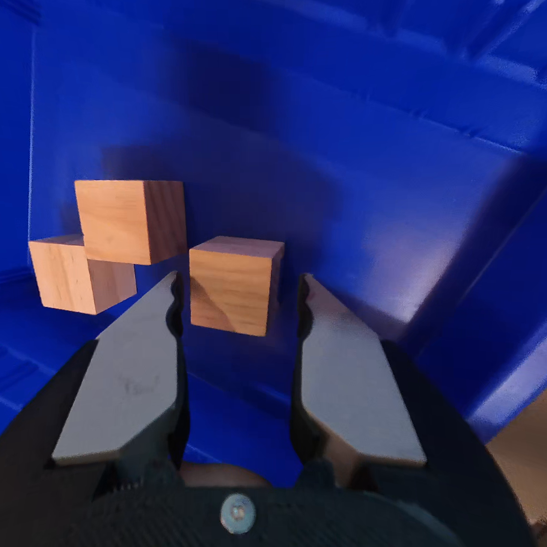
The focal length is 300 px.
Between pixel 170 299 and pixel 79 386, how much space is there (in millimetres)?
42

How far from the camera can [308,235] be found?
164mm

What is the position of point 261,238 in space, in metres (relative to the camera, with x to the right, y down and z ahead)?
(-0.008, -0.018, 0.170)

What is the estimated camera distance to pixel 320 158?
15.4 centimetres

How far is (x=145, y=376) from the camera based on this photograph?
7.4 cm

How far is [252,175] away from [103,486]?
145mm

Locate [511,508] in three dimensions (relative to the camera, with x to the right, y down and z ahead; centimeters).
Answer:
(4.2, 4.2, 5.5)

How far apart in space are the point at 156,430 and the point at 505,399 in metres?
0.125

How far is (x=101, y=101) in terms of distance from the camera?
0.552 feet

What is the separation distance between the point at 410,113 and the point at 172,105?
0.373ft

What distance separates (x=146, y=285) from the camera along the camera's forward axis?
0.632ft

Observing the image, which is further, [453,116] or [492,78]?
[453,116]

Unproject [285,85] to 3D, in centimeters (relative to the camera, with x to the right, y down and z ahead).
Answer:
(0.4, -8.5, 14.9)

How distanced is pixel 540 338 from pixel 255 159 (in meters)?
0.137

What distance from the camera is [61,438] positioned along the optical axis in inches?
2.23

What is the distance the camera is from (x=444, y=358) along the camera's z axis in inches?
5.92

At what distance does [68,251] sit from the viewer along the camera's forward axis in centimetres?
15.2

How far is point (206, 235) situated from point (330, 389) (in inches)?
4.90

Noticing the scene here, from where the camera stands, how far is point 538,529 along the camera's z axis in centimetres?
101.1
